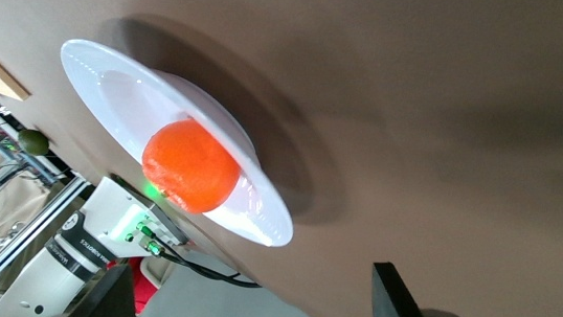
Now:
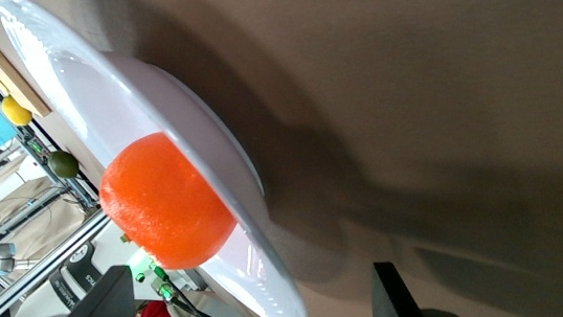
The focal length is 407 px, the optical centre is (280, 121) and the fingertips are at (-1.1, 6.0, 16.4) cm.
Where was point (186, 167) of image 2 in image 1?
[209, 140]
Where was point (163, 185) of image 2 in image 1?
[193, 154]
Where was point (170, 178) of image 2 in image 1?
[197, 149]
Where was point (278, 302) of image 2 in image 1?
[275, 225]
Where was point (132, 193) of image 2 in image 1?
[171, 162]
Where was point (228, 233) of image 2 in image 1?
[233, 185]
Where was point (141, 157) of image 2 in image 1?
[176, 136]
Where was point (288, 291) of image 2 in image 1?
[283, 215]
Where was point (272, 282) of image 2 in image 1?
[271, 212]
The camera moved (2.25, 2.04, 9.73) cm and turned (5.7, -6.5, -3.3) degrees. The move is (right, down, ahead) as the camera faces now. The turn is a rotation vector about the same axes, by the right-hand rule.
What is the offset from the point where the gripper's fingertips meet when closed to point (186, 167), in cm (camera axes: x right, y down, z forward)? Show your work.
In image 1: (209, 140)
Lens distortion: small
Corrected for the turn = (209, 140) rotated by (-5.7, 6.5, 3.3) degrees = (253, 178)
Parallax in x = 253 - 186 = 67 px
Pixels from centre = 253 - 280 = -27 px
Depth = (focal length · move right - pixels from centre · move ahead) / parallax = (407 · 2.25 - (-27) · 9.73) / 67 = (915.75 - (-262.71)) / 67 = 1178.46 / 67 = 17.6 cm
Right of the camera = (x - centre x) · depth / focal length = (186 - 280) · 17.6 / 407 = -4.1 cm
Down from the camera = (y - centre y) · depth / focal length = (167 - 121) · 17.6 / 407 = 2.0 cm
Offset = (right, down, depth) - fingertips = (-4.1, 2.0, 17.6) - (-1.1, 6.0, 16.4) = (-3.0, -4.0, 1.2) cm
Between the fingers? no
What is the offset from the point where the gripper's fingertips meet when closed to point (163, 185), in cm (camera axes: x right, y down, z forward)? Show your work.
In image 1: (193, 154)
Lens distortion: small
Corrected for the turn = (193, 154) rotated by (-5.7, 6.5, 3.3) degrees = (237, 191)
Parallax in x = 237 - 163 = 74 px
Pixels from centre = 237 - 280 = -43 px
Depth = (focal length · move right - pixels from centre · move ahead) / parallax = (407 · 2.25 - (-43) · 9.73) / 74 = (915.75 - (-418.39)) / 74 = 1334.14 / 74 = 18.0 cm
Right of the camera = (x - centre x) · depth / focal length = (163 - 280) · 18.0 / 407 = -5.2 cm
Down from the camera = (y - centre y) · depth / focal length = (185 - 121) · 18.0 / 407 = 2.8 cm
Offset = (right, down, depth) - fingertips = (-5.2, 2.8, 18.0) - (-1.1, 6.0, 16.4) = (-4.1, -3.2, 1.6) cm
Between the fingers? no
